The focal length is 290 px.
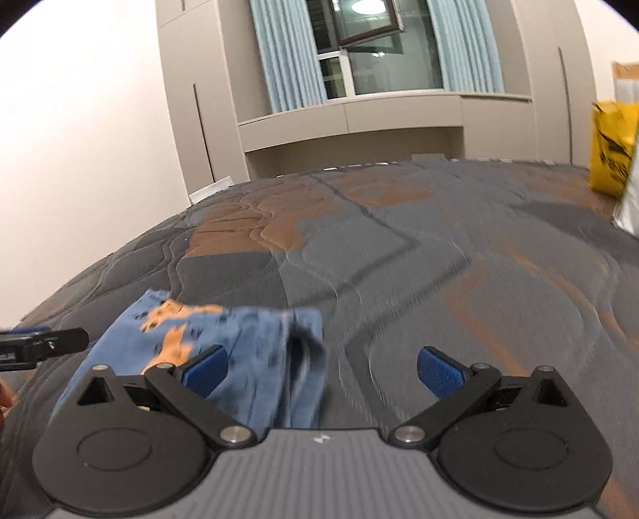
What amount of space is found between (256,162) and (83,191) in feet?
3.815

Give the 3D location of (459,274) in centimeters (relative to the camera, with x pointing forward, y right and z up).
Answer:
(31.5, 15.6, 0.4)

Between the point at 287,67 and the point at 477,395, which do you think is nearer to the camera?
the point at 477,395

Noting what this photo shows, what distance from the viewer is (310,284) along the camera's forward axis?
35.2 centimetres

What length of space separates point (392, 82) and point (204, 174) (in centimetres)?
165.0

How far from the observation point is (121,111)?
51.81 inches

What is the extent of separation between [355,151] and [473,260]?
1.893 m

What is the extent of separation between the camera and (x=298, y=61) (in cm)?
175.5

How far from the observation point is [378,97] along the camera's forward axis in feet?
4.673

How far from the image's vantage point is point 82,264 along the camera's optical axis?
1.218 metres

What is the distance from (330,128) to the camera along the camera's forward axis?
157.8 cm

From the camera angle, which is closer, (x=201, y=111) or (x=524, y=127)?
(x=524, y=127)

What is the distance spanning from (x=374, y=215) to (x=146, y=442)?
546 mm

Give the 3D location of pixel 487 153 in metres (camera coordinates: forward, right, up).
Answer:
(1.414, 0.947, 0.717)

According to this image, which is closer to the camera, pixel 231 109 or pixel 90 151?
pixel 90 151

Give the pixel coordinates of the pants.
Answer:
(256, 351)

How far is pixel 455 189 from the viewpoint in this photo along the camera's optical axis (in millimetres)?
664

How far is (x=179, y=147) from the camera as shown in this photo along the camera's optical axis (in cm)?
182.6
